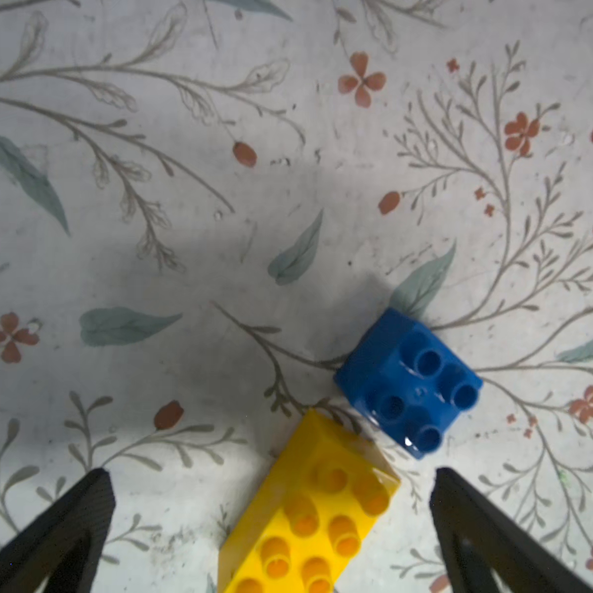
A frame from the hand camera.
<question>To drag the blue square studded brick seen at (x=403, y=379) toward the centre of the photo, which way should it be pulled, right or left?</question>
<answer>left</answer>
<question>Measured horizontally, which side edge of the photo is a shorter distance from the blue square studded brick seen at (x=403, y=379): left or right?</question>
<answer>right</answer>
